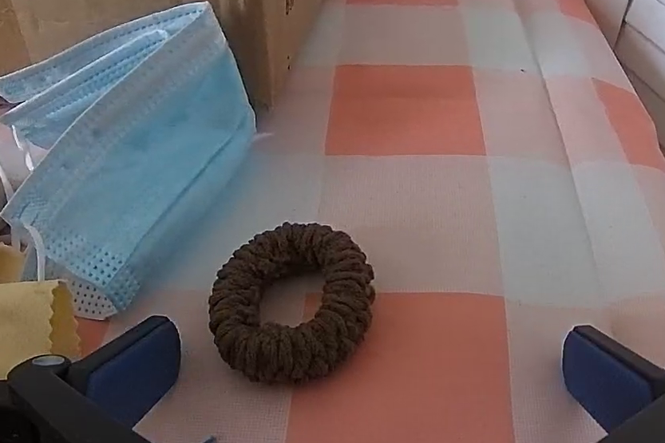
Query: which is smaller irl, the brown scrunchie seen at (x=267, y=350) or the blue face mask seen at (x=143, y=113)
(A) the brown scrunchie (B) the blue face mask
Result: A
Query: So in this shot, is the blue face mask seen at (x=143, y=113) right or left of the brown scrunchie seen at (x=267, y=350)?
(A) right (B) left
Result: B
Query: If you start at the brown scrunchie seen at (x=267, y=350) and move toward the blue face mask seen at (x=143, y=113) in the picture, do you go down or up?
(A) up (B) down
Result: A
